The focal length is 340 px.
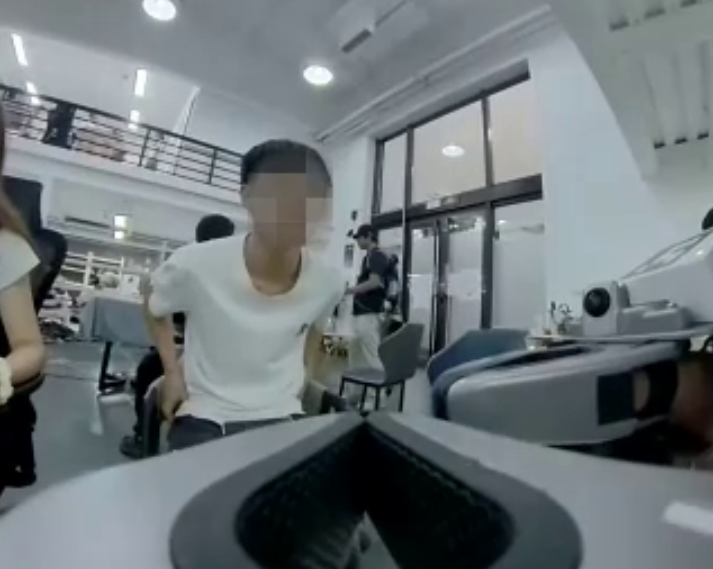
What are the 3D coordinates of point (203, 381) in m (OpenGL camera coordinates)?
(-0.375, -0.244, -0.800)

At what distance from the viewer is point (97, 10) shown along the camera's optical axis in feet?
12.170

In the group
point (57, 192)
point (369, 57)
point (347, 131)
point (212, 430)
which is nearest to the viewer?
point (212, 430)

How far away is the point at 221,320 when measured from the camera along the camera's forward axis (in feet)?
2.507

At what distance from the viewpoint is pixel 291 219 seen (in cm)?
69.7

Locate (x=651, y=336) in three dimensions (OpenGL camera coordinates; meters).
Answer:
(0.139, -0.028, -0.133)

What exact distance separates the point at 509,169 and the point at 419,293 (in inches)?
96.35

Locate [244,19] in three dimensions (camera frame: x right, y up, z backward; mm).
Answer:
(-1919, 4378, -4547)

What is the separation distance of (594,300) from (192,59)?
7.097 m

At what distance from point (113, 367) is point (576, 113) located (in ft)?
19.155

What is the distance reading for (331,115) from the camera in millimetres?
6936

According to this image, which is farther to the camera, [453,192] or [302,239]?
[453,192]

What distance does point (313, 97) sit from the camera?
6.524m

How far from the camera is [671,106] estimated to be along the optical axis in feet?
6.622

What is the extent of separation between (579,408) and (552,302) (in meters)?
3.839

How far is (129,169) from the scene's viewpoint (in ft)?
15.467

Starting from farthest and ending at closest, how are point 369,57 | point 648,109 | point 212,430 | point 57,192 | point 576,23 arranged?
point 369,57 > point 57,192 > point 648,109 > point 576,23 > point 212,430

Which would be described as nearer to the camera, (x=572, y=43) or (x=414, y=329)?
(x=414, y=329)

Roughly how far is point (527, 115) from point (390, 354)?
4.253 metres

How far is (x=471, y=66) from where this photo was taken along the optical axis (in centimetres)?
458.5

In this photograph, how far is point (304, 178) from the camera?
0.684 metres

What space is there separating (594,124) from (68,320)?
24.256 feet

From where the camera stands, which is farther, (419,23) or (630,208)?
(419,23)
